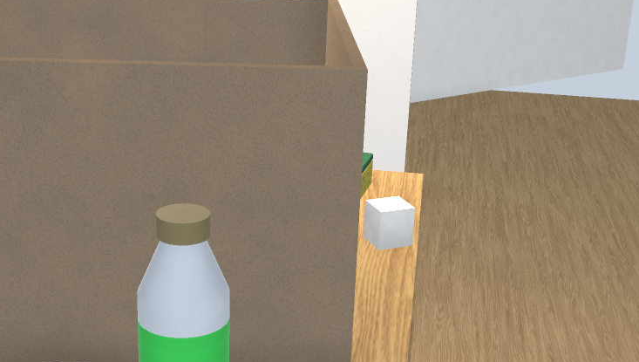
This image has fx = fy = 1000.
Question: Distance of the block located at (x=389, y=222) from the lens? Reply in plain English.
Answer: Roughly 0.905 m from the viewpoint.

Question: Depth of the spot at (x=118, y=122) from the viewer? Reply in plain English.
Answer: 0.629 m.

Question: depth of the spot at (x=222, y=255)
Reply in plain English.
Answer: The spot at (x=222, y=255) sits about 0.664 m away.

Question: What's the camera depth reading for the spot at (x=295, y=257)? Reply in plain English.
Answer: It's 0.668 m away.

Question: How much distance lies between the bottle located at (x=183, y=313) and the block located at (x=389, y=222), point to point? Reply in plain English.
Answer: Close to 0.385 m.

